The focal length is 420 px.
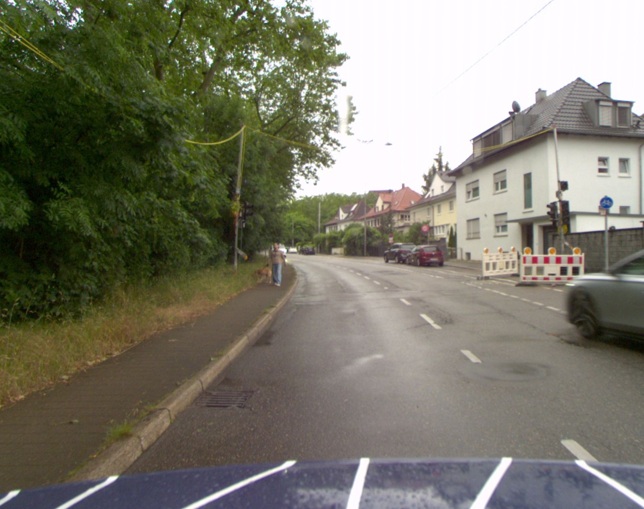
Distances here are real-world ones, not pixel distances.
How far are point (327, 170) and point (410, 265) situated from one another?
8910mm

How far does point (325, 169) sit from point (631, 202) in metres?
19.6

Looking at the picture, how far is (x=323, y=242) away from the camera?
253ft

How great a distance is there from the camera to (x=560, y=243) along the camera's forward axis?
18435mm

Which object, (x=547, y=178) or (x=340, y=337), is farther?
(x=547, y=178)

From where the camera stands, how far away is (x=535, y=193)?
2383 cm

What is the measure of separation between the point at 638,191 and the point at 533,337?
22652 mm

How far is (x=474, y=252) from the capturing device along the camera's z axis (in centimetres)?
3196

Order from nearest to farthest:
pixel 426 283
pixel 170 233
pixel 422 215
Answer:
pixel 170 233 → pixel 426 283 → pixel 422 215

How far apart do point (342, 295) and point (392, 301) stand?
206 cm

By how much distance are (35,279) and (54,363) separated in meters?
3.31

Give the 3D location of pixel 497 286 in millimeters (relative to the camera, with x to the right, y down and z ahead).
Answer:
(6418, 1166, 14558)

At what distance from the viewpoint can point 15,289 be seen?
6690 millimetres

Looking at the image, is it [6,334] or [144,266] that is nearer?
[6,334]

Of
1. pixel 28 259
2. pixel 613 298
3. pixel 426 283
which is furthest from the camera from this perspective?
pixel 426 283

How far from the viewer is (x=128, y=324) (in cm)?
684

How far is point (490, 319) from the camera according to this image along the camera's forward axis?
8.90 meters

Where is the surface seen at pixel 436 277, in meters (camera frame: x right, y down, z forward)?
(5.52, 1.08, 19.46)

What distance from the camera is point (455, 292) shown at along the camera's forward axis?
44.8 feet

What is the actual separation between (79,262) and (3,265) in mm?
1007

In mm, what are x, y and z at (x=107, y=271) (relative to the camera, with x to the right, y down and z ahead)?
(-4290, 334, 9087)

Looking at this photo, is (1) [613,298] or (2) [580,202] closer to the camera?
(1) [613,298]

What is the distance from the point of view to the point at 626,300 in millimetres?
5266
